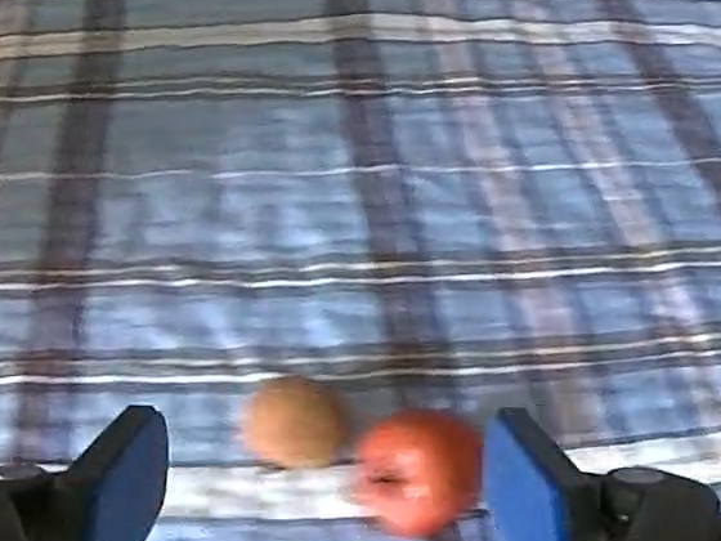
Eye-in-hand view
Would a robot that believes the red apple is further left than the brown round fruit near (295, 421) in this view be mistaken?

Yes.

From the camera's view, which way should the brown round fruit near (295, 421) be slid if it is meant to get closer to the red apple sideways: right or left?

Right.

